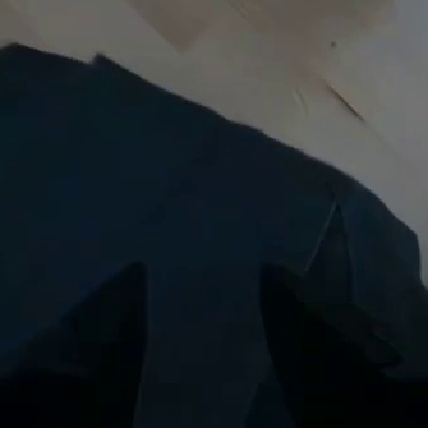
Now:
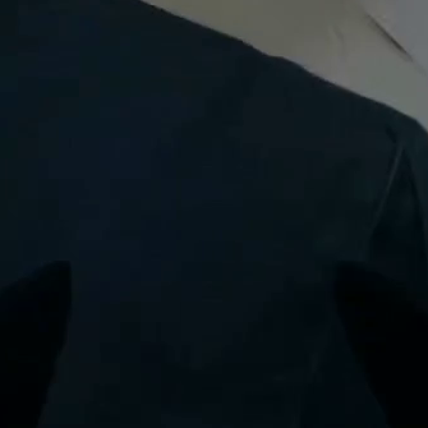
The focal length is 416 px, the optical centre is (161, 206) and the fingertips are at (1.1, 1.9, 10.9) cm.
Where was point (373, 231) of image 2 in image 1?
[308, 269]
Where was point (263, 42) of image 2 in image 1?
[232, 106]
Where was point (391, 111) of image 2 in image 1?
[331, 169]
